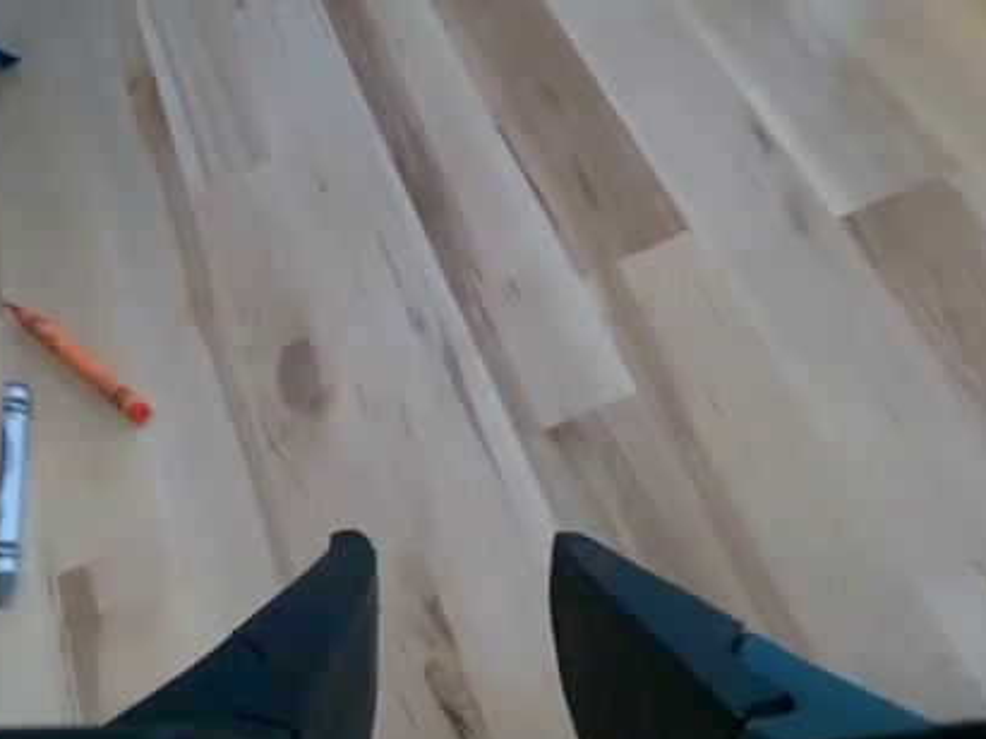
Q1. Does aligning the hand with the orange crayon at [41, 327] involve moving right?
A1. No

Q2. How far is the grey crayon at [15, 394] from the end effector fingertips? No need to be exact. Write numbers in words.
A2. Twenty-seven centimetres

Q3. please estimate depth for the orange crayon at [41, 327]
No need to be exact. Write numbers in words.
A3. Thirty-three centimetres

